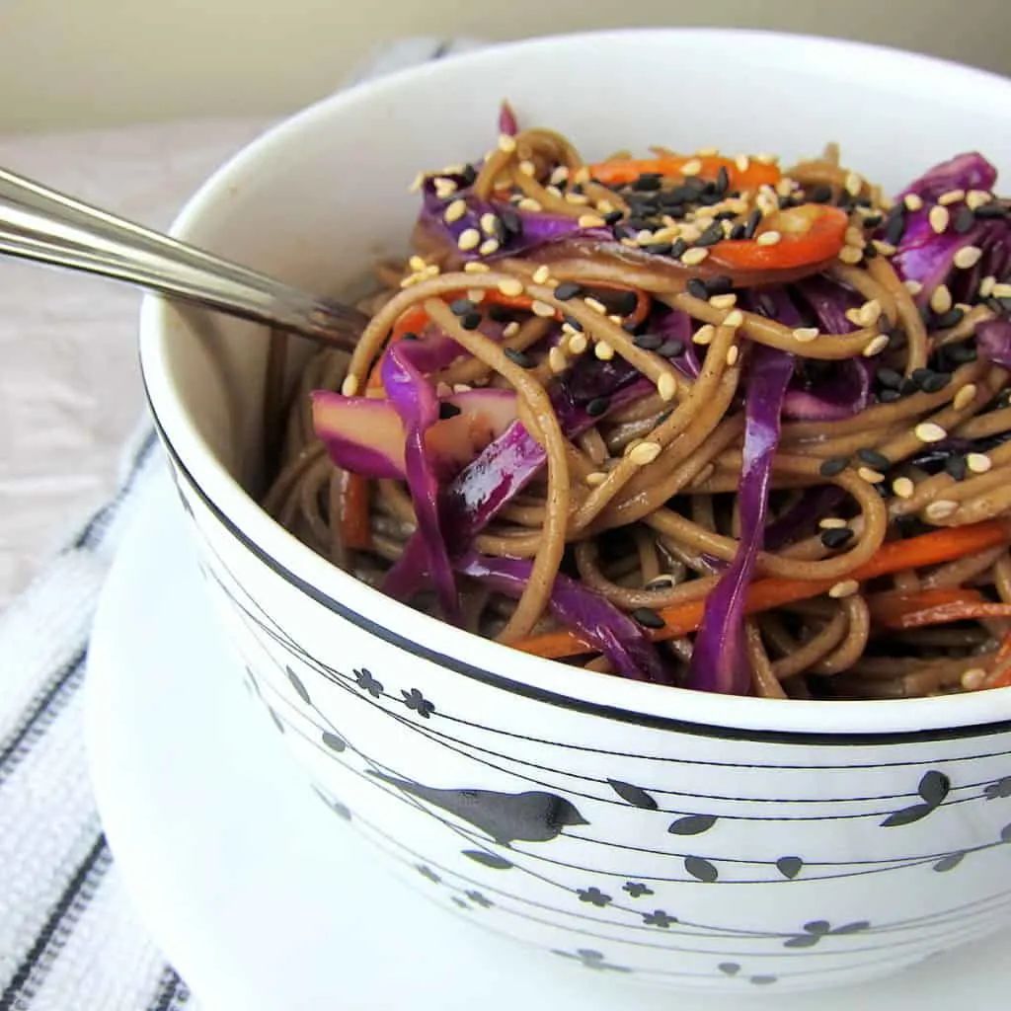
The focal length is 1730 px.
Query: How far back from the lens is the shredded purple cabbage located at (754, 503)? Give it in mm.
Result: 238 millimeters.
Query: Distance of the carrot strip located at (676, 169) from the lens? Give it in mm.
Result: 290 millimeters.
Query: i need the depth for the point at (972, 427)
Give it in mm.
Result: 253 millimeters.
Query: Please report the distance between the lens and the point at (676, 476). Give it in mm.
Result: 246 millimeters.
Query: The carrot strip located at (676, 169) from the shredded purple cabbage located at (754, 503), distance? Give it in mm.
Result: 76 millimeters.
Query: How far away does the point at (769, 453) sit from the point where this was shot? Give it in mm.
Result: 241 millimeters.
